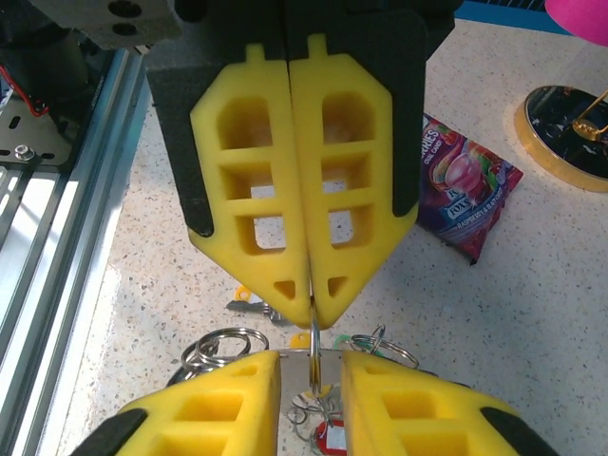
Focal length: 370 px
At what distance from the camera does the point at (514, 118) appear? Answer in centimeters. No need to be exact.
Looks like 46 cm.
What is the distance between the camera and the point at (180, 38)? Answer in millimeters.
I'd estimate 68 mm.
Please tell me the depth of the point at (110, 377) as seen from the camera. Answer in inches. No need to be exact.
10 in, roughly.
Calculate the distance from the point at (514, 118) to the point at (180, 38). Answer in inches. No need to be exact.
That's roughly 19 in.
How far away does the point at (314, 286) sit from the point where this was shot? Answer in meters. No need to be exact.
Estimated at 0.09 m.
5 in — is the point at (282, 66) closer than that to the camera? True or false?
True.
